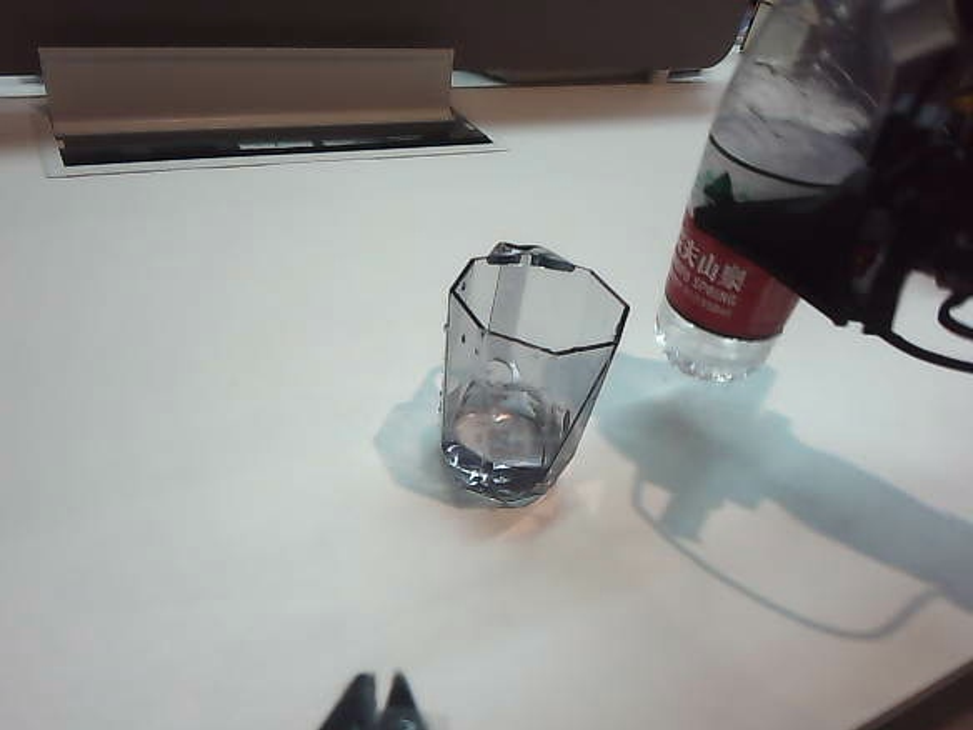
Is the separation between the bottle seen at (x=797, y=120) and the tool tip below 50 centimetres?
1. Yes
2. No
1
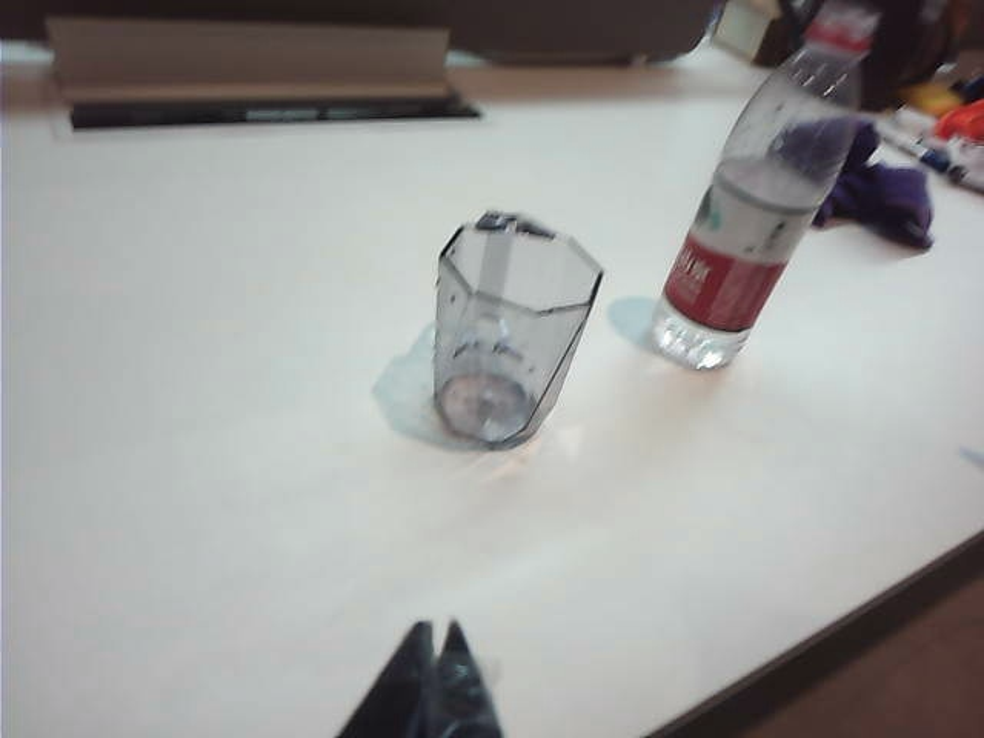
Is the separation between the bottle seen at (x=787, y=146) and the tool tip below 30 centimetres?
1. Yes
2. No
2
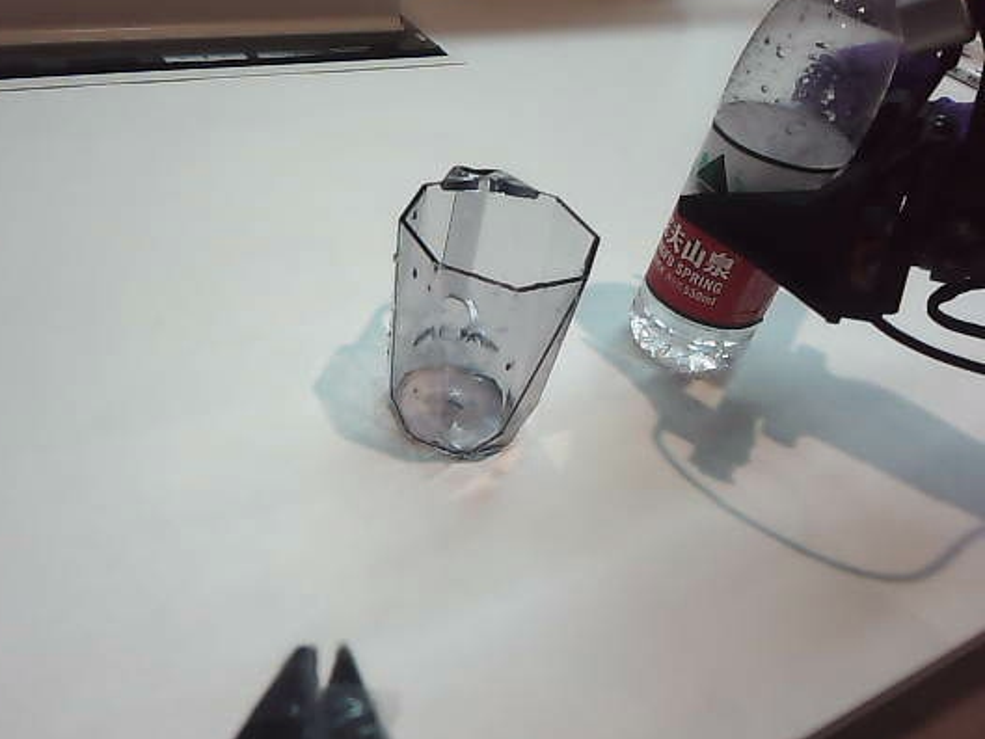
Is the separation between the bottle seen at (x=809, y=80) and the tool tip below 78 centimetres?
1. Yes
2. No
1
